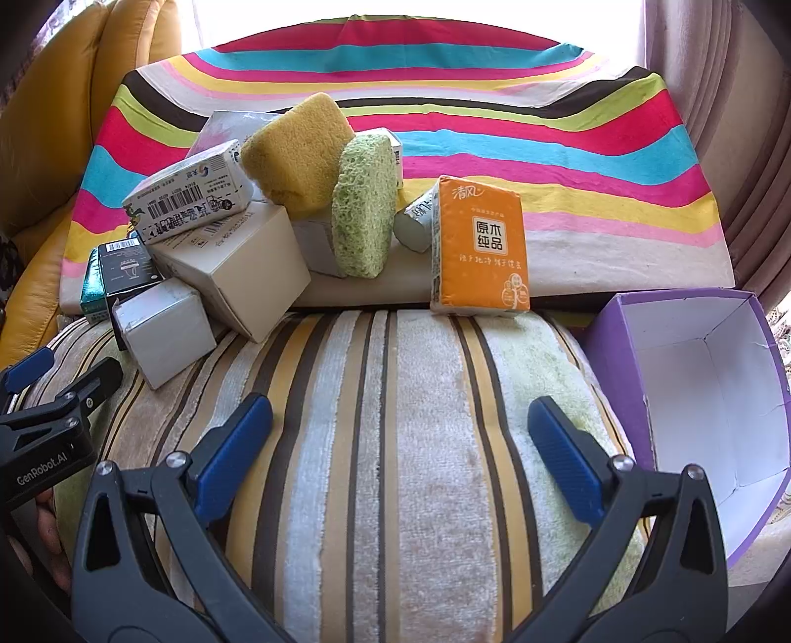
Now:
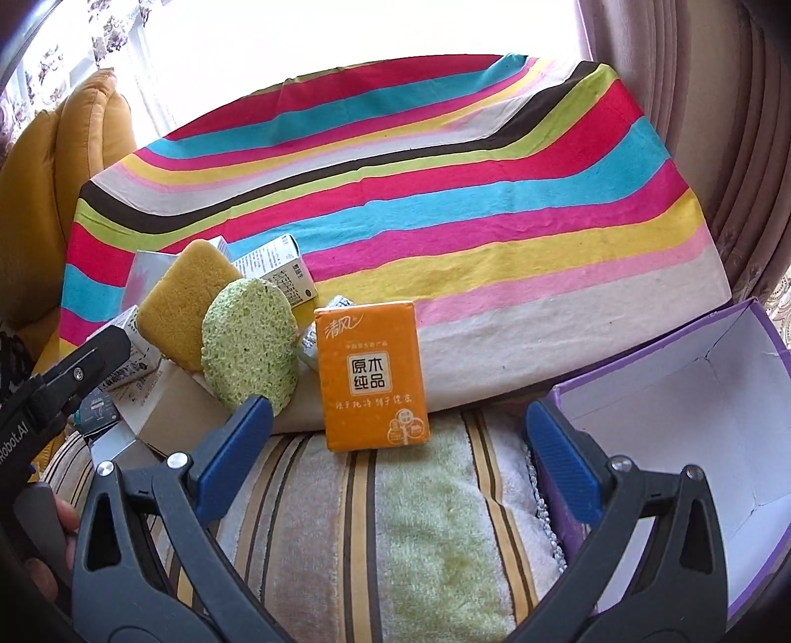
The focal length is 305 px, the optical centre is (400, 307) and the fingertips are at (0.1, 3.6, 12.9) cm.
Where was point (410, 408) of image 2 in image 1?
[519, 275]
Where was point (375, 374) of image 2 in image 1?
[495, 238]
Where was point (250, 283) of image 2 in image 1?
[385, 138]
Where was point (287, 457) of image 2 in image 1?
[380, 323]
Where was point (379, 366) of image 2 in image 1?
[498, 232]
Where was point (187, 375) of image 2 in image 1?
[288, 219]
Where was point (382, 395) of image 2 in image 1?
[500, 256]
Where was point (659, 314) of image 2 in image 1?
[681, 274]
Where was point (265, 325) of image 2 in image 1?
[385, 183]
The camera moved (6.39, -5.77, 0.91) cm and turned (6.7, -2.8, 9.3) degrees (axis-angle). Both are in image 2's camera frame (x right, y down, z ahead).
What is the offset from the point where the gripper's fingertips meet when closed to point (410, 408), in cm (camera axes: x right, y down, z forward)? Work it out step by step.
Same point in image 1: (519, 275)
Lens distortion: small
Without the rotation = (519, 275) rotated by (-6.7, 2.8, -9.3) degrees = (531, 290)
Shift in x = 531 − 410 = 121 px
Pixels from centre = 531 − 400 = 131 px
Depth = (focal length × move right − pixels from centre × move ahead) ÷ shift = (305 × 6.39 − 131 × 0.91) ÷ 121 = (1948.95 − 119.21) ÷ 121 = 1829.74 ÷ 121 = 15.1 cm
Right of the camera ≈ 0.5 cm
Down from the camera ≈ 5.2 cm
From the fingertips = (right, down, depth) − fingertips = (0.5, 5.2, 15.1) − (0.1, 3.6, 12.9) = (0.4, 1.6, 2.2) cm
If I closed now, would that point be between the fingertips? no
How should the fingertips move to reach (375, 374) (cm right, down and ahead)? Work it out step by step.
Same point in image 1: (495, 238)
Lens distortion: small
Without the rotation = (495, 238) rotated by (-6.7, 2.8, -9.3) degrees = (500, 258)
Shift in x = 500 − 375 = 125 px
Pixels from centre = 500 − 400 = 100 px
Depth = (focal length × move right − pixels from centre × move ahead) ÷ shift = (305 × 6.39 − 100 × 0.91) ÷ 125 = (1948.95 − 91) ÷ 125 = 1857.95 ÷ 125 = 14.9 cm
Right of the camera = (x − centre x) × depth ÷ focal length = (375 − 400) × 14.9 ÷ 305 = -1.2 cm
Down from the camera = (y − centre y) × depth ÷ focal length = (374 − 307) × 14.9 ÷ 305 = 3.3 cm
From the fingertips = (right, down, depth) − fingertips = (-1.2, 3.3, 14.9) − (0.1, 3.6, 12.9) = (-1.3, -0.3, 2.0) cm
If I closed now, would that point be between the fingertips? no
